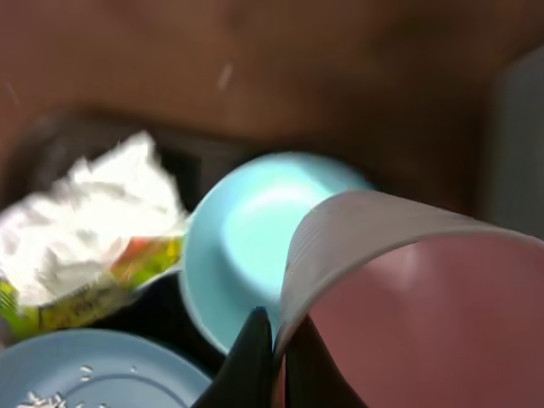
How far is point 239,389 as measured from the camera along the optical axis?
0.057 metres

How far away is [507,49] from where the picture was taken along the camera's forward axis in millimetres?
272

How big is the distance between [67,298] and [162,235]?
0.075m

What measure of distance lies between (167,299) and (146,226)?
5.8cm

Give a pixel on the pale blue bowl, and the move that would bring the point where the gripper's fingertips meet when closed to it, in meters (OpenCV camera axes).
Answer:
(246, 243), offset (-0.015, -0.011, 0.130)

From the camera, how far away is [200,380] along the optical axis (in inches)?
7.94

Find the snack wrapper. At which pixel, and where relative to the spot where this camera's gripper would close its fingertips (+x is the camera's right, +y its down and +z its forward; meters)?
[83, 299], offset (-0.122, 0.028, 0.143)

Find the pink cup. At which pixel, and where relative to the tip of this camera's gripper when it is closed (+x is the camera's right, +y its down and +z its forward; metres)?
(444, 306), offset (0.059, 0.001, 0.030)

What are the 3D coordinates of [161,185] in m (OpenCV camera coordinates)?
(-0.066, -0.011, 0.220)

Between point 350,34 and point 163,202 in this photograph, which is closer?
point 163,202

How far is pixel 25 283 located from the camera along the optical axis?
0.221 meters

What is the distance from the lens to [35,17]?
0.268 metres

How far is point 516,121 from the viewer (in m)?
0.250

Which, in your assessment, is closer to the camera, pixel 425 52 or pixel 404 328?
pixel 404 328

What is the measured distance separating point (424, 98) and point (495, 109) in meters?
0.054

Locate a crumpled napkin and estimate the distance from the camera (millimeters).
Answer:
(94, 221), 224 millimeters

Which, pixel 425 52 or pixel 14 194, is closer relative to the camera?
pixel 14 194

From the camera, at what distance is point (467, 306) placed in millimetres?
118

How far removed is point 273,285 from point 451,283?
0.122 meters

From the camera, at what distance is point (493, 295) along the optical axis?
0.363ft

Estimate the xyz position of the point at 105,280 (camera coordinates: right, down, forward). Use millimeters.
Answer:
(-107, 49, 235)
